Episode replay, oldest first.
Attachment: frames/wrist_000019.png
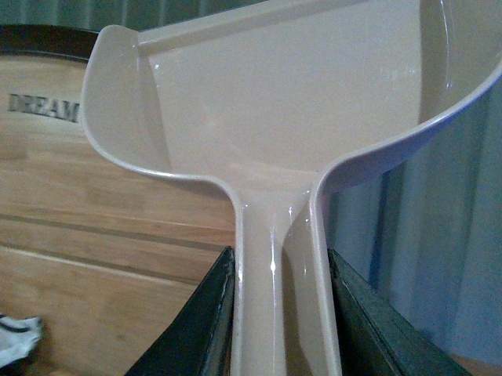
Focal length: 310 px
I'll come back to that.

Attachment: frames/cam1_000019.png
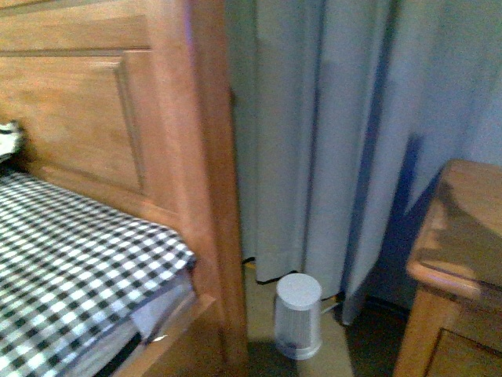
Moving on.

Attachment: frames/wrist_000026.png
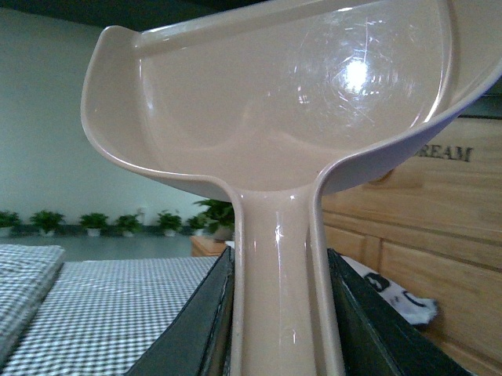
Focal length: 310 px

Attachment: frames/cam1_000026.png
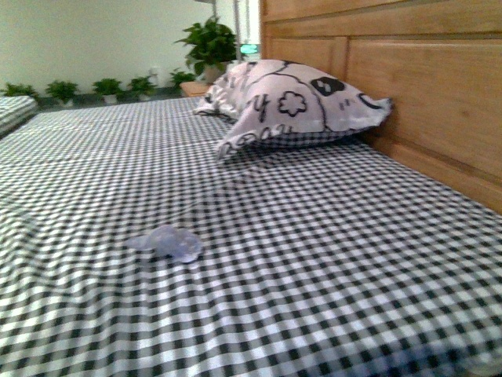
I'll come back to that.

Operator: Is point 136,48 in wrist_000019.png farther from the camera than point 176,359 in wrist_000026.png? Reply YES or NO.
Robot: YES
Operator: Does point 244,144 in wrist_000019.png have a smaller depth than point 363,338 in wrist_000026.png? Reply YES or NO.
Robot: NO
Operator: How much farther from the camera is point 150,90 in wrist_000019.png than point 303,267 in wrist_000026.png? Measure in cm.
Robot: 15.1 cm
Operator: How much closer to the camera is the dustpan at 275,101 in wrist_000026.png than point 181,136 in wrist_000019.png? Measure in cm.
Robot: 3.6 cm
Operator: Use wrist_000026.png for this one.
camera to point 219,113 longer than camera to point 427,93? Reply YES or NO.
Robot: YES
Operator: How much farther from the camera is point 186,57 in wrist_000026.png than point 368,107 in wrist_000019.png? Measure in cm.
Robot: 3.3 cm
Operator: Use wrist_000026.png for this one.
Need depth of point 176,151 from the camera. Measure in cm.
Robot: approx. 19.7 cm
